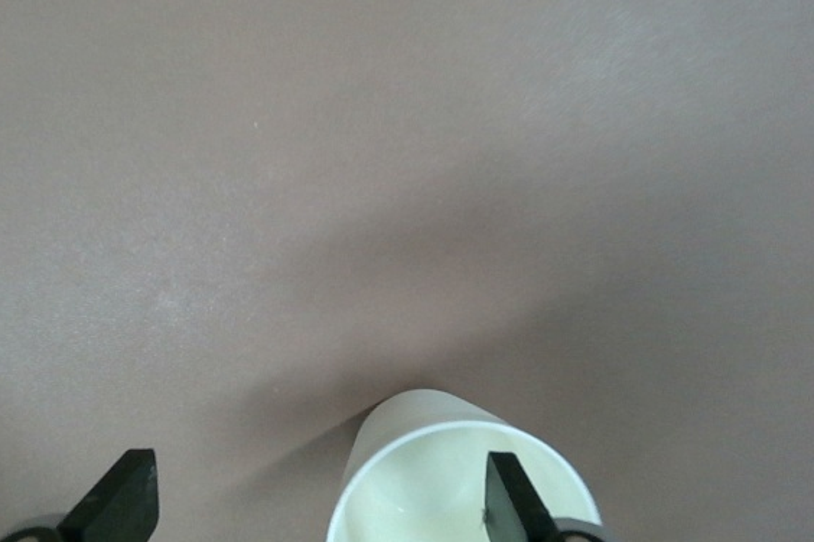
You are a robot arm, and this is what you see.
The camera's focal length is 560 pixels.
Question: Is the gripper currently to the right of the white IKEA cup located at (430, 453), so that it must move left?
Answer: No

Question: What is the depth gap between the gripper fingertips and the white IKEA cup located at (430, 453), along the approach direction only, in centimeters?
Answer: 7 centimeters

